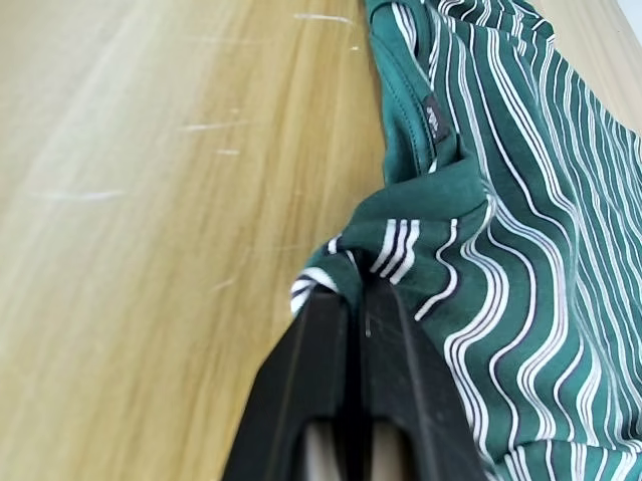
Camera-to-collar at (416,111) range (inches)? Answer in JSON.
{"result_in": 6.2}
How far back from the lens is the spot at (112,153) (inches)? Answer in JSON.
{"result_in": 4.3}
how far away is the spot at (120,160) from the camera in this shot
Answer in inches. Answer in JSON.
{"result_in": 4.3}
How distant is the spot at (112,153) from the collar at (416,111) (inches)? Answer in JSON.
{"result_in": 5.3}
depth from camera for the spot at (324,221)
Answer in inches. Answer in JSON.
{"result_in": 5.3}
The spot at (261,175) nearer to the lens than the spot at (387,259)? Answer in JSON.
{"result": false}
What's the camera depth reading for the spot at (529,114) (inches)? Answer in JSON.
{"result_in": 8.4}
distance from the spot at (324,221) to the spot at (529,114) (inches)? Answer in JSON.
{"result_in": 7.2}
